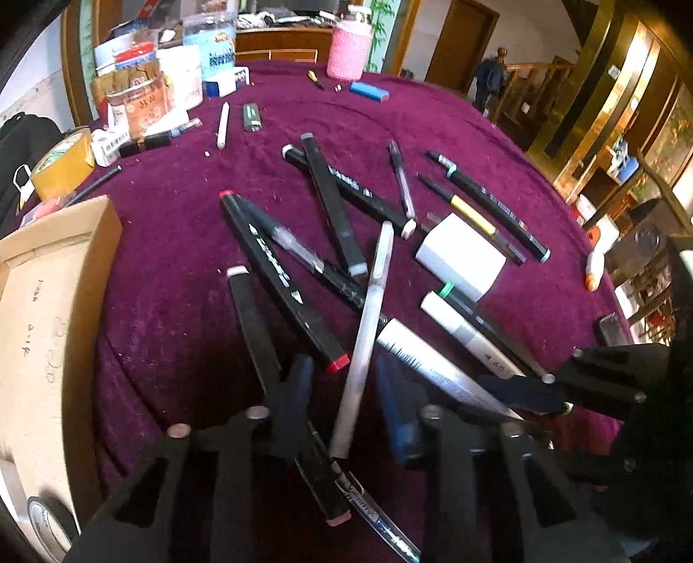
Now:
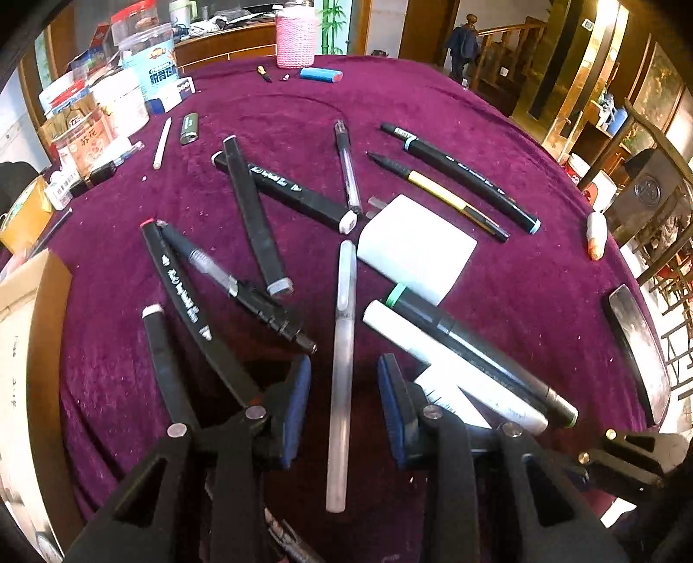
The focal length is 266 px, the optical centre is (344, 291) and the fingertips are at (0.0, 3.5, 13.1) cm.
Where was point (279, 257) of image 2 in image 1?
[359, 246]
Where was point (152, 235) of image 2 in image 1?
[233, 206]
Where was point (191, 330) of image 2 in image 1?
[281, 293]
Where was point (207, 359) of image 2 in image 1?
[296, 320]
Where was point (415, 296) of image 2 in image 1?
[460, 293]
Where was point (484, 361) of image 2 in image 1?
[508, 349]
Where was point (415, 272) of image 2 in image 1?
[461, 275]
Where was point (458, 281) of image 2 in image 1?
[486, 290]
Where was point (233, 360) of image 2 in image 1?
[321, 324]
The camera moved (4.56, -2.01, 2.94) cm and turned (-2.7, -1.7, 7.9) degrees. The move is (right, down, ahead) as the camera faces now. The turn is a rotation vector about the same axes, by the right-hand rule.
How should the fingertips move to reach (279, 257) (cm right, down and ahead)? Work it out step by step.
In image 1: (359, 246)
Lens distortion: small
Without the rotation = (359, 246) rotated by (2.7, 1.7, -7.9) degrees = (360, 231)
Parallax in x = 360 - 279 = 81 px
Pixels from centre = 360 - 344 = 16 px
Depth = (focal length × move right - pixels from centre × move ahead) / parallax = (266 × 4.56 - 16 × 2.94) / 81 = (1212.96 - 47.04) / 81 = 1165.92 / 81 = 14.4 cm
Right of the camera = (x - centre x) × depth / focal length = (279 - 344) × 14.4 / 266 = -3.5 cm
Down from the camera = (y - centre y) × depth / focal length = (257 - 291) × 14.4 / 266 = -1.8 cm
From the fingertips = (right, down, depth) - fingertips = (-3.5, -1.8, 14.4) - (0.0, 3.5, 13.1) = (-3.5, -5.3, 1.3) cm
Between the fingers? no
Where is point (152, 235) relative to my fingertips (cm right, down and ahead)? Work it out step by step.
In image 1: (233, 206)
Lens distortion: too large to triangulate
Depth ≈ 13.8 cm
Right of the camera ≈ -12.5 cm
Down from the camera ≈ -3.6 cm
From the fingertips = (right, down, depth) - fingertips = (-12.5, -3.6, 13.8) - (0.0, 3.5, 13.1) = (-12.5, -7.1, 0.7) cm
Between the fingers? no
